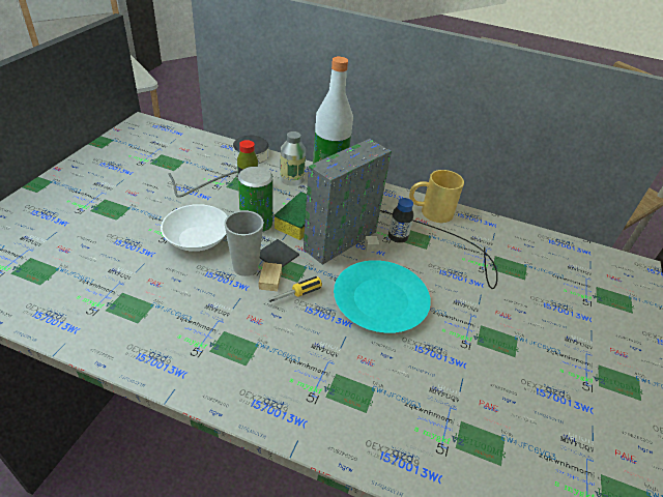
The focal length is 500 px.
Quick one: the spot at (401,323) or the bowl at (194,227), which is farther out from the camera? The bowl at (194,227)
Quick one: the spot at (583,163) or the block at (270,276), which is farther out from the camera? The spot at (583,163)
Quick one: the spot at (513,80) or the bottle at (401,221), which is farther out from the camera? The spot at (513,80)
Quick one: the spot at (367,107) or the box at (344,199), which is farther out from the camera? The spot at (367,107)
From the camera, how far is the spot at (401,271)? About 94.9 cm
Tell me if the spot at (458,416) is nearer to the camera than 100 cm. Yes
